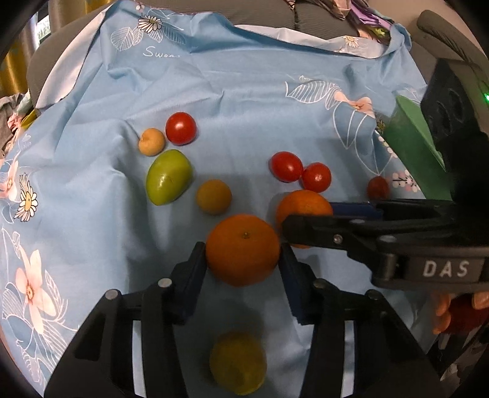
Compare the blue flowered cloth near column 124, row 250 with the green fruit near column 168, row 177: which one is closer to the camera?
That would be the blue flowered cloth.
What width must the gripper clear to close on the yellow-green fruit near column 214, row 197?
My estimate is 2.6 cm.
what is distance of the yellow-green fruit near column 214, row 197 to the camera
I'd estimate 13.2 cm.
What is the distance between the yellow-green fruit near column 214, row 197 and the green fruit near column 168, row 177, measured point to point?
I get 3.7 cm.
